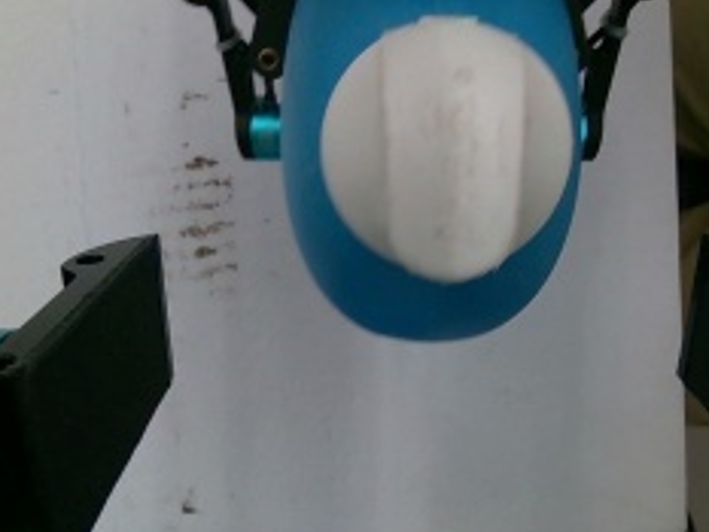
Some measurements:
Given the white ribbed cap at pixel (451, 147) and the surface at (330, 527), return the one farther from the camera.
the surface at (330, 527)
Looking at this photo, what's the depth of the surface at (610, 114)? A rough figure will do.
320 mm
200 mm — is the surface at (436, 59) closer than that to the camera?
yes
